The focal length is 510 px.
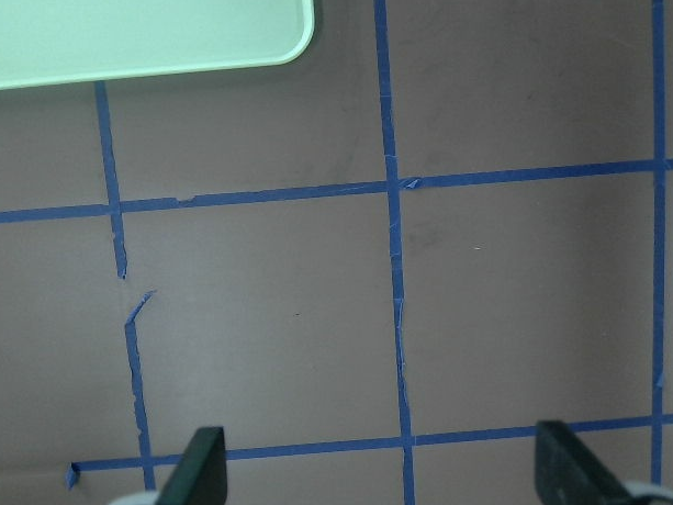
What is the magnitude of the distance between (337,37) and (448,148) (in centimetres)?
13.3

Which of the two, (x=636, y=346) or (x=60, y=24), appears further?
(x=636, y=346)

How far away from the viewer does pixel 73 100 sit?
43.3 cm

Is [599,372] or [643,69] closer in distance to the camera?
[643,69]

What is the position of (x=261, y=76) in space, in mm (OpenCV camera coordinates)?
(-63, -150, 432)

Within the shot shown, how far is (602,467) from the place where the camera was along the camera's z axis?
11.9 cm

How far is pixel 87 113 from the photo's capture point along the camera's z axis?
435mm

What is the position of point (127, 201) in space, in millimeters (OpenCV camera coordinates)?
(-182, -45, 445)

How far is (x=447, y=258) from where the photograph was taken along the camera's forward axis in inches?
17.94

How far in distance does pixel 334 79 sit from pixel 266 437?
329 millimetres

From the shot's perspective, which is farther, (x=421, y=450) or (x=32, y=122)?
(x=421, y=450)

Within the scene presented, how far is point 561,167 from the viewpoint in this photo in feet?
1.462

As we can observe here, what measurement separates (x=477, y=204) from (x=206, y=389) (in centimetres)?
29.6

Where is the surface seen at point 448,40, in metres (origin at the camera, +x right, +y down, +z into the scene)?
(0.095, -0.180, 0.430)

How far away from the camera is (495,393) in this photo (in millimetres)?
473

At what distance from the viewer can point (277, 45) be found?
0.427m

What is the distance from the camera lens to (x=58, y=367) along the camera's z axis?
0.464 meters

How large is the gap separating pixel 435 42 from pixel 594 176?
0.182m

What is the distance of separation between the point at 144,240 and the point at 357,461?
282 millimetres

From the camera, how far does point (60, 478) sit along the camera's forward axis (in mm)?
478
